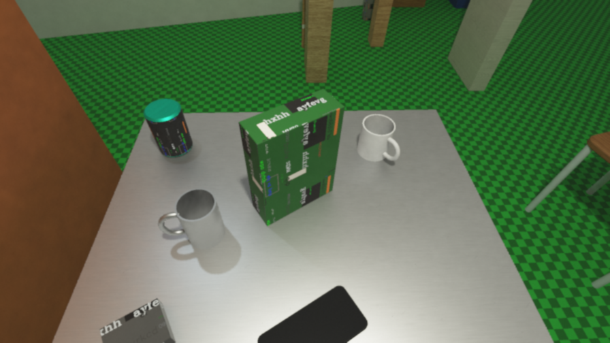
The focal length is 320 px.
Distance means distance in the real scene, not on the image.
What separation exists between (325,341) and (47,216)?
24.90 inches

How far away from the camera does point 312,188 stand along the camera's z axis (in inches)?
24.13

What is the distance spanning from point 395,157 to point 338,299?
1.050 ft

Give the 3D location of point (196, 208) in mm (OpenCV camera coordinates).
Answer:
(-198, 68, 582)

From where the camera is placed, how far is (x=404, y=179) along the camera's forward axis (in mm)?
695

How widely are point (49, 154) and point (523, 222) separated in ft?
5.830

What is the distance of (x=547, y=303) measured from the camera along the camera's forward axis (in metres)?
1.247

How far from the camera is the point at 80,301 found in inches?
20.15

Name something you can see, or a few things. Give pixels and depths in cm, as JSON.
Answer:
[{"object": "can", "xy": [168, 127], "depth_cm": 65.4}, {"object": "box", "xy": [140, 327], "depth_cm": 46.4}, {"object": "mug", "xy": [195, 209], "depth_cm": 58.1}]

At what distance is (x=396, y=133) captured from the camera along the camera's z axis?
2.596ft

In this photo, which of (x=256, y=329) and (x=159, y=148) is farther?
(x=159, y=148)

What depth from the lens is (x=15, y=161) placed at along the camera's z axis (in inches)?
23.79

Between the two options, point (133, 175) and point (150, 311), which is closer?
point (150, 311)

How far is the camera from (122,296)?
51.8cm

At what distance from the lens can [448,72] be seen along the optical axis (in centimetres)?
230.5

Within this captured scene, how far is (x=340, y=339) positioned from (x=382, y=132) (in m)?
0.450

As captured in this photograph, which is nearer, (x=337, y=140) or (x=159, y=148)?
(x=337, y=140)

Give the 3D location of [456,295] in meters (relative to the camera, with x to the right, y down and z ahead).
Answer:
(0.252, 0.207, 0.533)
